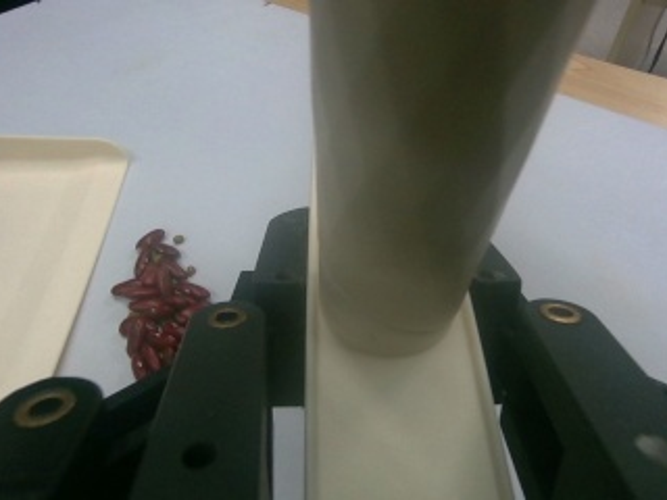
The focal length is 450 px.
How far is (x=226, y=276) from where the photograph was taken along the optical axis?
0.694 feet

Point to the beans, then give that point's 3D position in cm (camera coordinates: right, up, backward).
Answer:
(153, 303), at (-7.9, -2.3, -19.9)

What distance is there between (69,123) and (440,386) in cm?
31.5

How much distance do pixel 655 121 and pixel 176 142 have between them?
1.043 ft

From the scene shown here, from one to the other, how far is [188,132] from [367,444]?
0.26 m

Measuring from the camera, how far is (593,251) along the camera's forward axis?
211 millimetres

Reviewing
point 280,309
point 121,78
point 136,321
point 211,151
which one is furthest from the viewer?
point 121,78

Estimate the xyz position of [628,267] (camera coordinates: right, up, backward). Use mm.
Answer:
(133, -8, -203)

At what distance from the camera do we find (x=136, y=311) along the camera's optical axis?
7.81 inches

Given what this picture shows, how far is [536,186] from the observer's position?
0.24 meters

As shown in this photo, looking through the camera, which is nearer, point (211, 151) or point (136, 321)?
point (136, 321)

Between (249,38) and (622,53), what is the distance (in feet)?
4.37

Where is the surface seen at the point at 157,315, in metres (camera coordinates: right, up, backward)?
(-0.076, -0.028, -0.194)

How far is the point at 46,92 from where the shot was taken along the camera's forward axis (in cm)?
32.8

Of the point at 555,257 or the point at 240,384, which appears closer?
the point at 240,384

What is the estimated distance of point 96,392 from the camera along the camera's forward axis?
2.40 inches

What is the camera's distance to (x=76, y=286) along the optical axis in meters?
0.21

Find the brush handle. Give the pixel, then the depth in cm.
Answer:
(426,157), 5.1 cm

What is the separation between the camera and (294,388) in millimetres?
81
